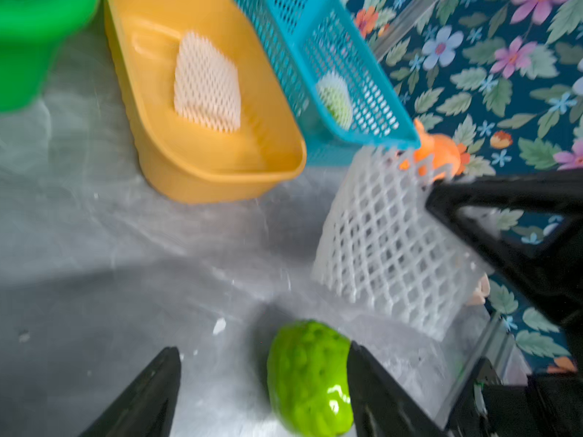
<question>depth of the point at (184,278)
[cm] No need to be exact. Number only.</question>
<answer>20</answer>
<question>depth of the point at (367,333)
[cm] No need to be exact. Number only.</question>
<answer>31</answer>
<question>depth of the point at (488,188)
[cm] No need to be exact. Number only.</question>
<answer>13</answer>
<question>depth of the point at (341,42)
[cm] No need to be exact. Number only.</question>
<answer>47</answer>
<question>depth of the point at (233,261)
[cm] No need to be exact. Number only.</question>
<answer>23</answer>
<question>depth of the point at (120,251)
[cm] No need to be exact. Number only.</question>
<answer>17</answer>
